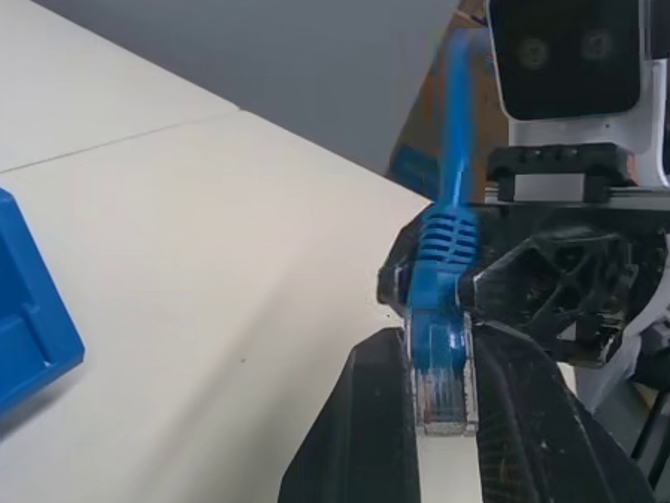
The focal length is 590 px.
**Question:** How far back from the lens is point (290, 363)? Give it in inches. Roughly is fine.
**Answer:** 12 inches.

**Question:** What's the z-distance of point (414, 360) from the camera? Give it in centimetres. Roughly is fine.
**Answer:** 9 centimetres.

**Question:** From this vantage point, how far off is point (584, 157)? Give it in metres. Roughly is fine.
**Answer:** 0.16 metres.

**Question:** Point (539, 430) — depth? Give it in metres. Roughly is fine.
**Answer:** 0.06 metres.

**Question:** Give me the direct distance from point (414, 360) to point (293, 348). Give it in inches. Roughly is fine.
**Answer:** 9 inches.

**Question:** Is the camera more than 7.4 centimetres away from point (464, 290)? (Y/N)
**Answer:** Y.

